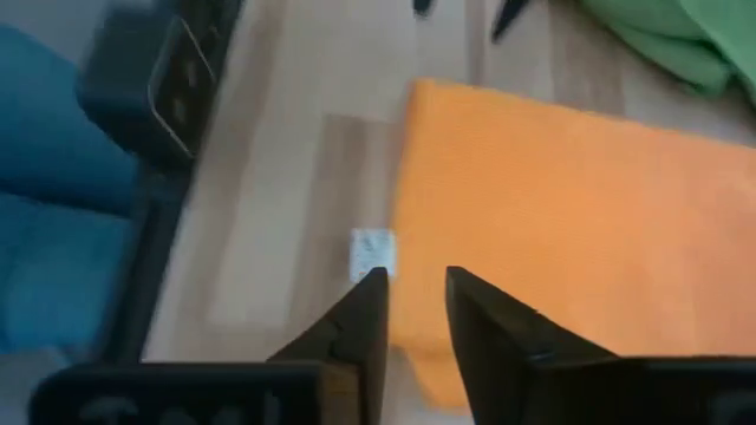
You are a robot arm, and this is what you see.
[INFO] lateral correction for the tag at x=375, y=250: Left.
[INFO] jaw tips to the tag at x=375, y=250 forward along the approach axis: 7 cm.
